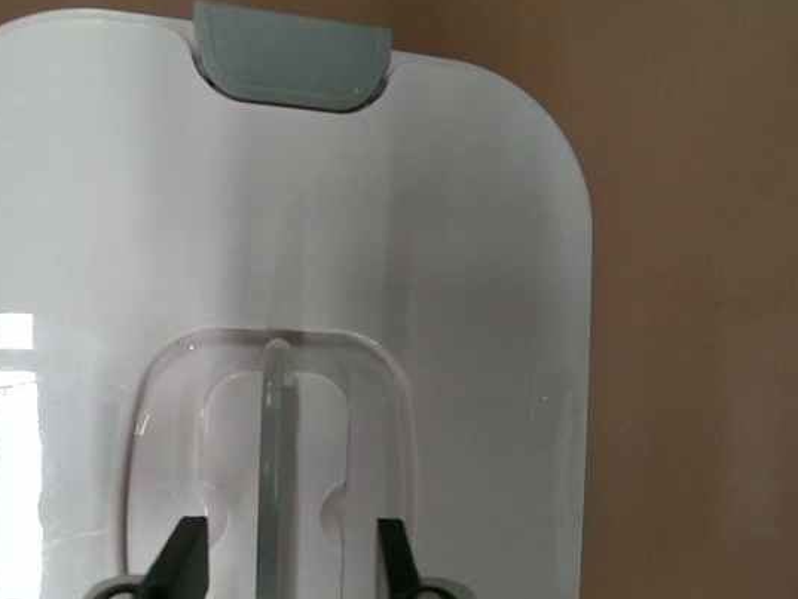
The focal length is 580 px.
1. how long the grey clip seen at (292, 58) in real life
Use a full sentence.
Lengthwise, the grey clip seen at (292, 58) comes in at around 65 mm.
2. What is the depth value of the grey clip seen at (292, 58)? Use a full sentence.
The grey clip seen at (292, 58) appears at a camera distance of 192 mm.
3. Width across the grey clip seen at (292, 58), please. Use a full sentence.
The true width of the grey clip seen at (292, 58) is 30 mm.
4. distance from camera to the white lid seen at (234, 237)? Use a full sentence.
Measured from the camera, the white lid seen at (234, 237) is 192 mm away.
